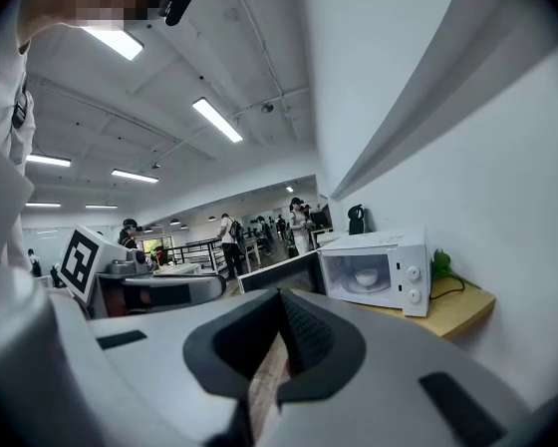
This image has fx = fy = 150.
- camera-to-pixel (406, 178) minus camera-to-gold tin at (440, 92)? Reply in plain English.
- I can't find the gold tin in this picture.
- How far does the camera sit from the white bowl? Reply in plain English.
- The distance between the lens and the white bowl is 0.57 m.
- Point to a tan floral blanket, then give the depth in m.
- There isn't a tan floral blanket in this view.
